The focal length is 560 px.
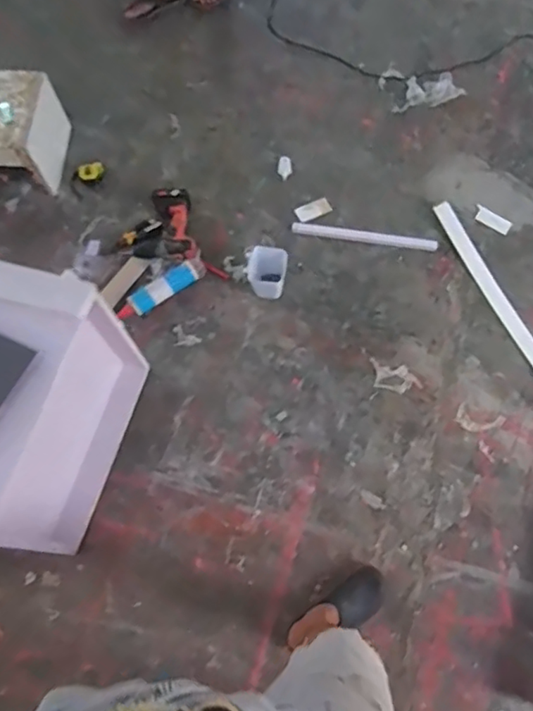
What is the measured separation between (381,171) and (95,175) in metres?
1.029

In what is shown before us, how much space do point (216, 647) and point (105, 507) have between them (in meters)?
0.477

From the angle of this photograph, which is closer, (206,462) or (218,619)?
(218,619)

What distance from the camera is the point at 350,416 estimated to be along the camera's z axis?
1638 millimetres

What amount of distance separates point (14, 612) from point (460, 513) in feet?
3.944

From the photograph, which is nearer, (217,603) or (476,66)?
(217,603)

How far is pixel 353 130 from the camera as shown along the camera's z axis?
2100 millimetres

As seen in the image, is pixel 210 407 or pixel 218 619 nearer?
pixel 218 619

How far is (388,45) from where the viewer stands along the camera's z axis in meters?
2.249

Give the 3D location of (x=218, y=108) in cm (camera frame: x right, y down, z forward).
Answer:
(-17.5, -93.9, 218.1)

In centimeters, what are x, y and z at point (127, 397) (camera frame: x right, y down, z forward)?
(-39.3, 12.2, 165.0)

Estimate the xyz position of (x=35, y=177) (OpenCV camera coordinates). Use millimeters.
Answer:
(-769, -595, 1980)

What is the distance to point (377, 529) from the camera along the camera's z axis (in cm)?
151.7

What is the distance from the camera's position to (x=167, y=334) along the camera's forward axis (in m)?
1.773

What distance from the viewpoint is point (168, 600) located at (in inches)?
58.61

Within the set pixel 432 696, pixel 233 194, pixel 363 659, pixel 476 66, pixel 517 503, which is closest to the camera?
pixel 363 659

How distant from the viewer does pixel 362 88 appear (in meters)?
2.166

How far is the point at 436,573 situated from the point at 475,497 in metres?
0.238

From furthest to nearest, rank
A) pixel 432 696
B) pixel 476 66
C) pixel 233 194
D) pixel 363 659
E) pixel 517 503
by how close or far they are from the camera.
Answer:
pixel 476 66 → pixel 233 194 → pixel 517 503 → pixel 432 696 → pixel 363 659

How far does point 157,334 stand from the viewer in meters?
1.768

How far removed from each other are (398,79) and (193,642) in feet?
6.846

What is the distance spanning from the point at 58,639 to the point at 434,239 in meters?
1.607

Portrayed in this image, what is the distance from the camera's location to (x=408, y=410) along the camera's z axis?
1.627 metres
